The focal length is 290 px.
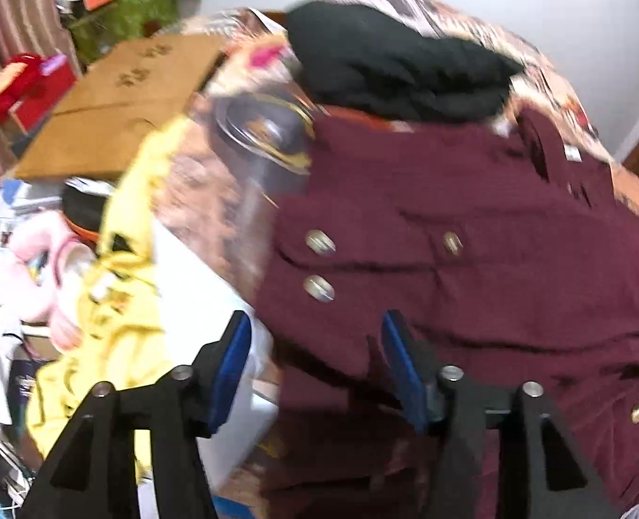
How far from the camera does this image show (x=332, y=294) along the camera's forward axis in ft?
0.53

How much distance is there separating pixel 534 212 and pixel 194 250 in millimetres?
264

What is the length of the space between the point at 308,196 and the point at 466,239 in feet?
0.36

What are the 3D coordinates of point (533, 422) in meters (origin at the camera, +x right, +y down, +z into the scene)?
(0.054, 0.042, 0.049)

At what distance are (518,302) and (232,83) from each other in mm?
431

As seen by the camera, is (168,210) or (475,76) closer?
(168,210)

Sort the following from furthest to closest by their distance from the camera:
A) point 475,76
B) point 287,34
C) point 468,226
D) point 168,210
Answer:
point 287,34, point 475,76, point 168,210, point 468,226

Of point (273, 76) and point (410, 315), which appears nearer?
point (410, 315)

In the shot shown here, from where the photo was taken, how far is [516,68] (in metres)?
0.22

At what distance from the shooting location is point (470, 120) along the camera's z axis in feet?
0.84

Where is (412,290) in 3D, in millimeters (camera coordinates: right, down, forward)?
(55, 19, 163)

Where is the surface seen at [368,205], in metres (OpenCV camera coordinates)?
(0.032, -0.035, 0.185)

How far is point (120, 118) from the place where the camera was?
34.6cm

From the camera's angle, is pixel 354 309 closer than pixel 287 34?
Yes

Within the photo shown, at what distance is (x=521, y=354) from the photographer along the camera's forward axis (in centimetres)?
12.7

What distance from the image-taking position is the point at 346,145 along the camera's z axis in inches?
7.90

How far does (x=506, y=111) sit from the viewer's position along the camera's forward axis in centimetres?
27.8

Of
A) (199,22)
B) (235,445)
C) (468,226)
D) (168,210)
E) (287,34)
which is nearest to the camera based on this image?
(235,445)

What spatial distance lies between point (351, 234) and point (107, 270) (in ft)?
0.72

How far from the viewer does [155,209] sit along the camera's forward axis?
0.651 ft

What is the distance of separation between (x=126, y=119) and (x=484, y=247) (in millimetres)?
505

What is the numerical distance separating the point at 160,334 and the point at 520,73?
0.45 meters

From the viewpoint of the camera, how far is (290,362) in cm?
15.8
